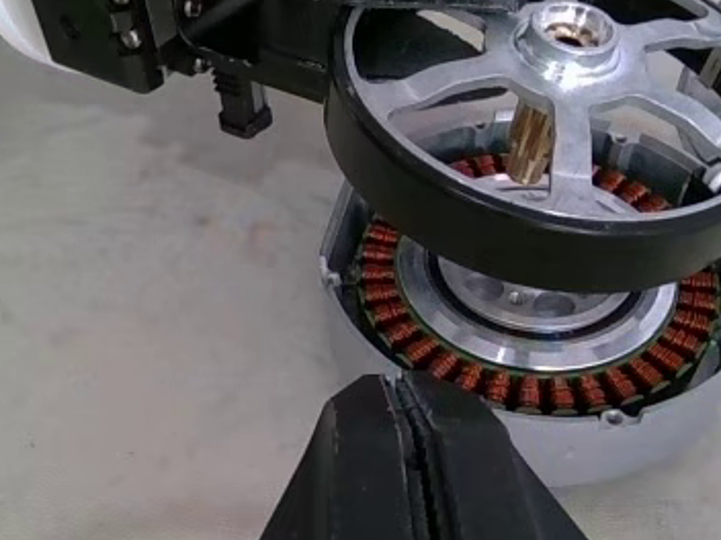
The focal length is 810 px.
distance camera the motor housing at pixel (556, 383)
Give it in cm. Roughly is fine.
15 cm
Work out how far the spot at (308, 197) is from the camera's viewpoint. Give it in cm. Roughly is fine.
22 cm
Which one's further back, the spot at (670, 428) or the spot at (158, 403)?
the spot at (158, 403)
